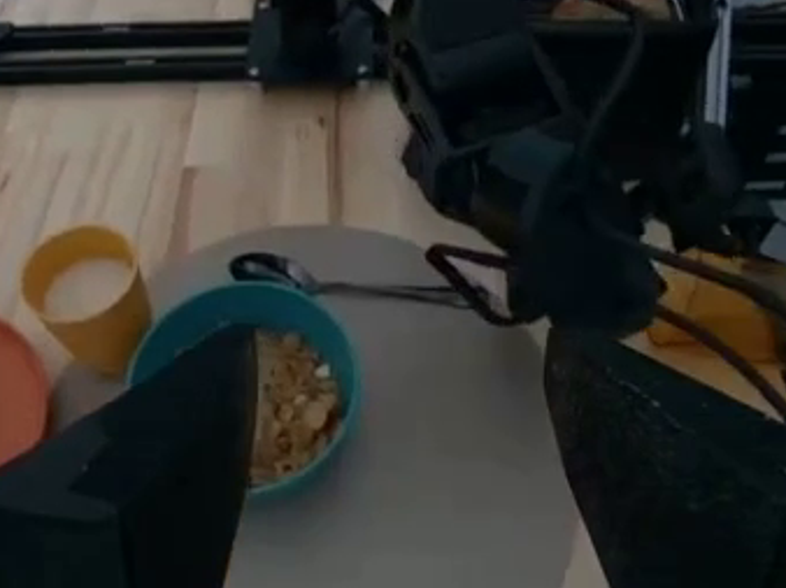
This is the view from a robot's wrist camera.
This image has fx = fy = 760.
What's the grasp width for the small yellow cup?
(A) 94 mm
(B) 143 mm
(A)
how far apart the bowl at x=277, y=307 and the small yellow cup at x=101, y=333
(A) 190 mm
(B) 121 mm
(C) 466 mm
(D) 297 mm
(B)
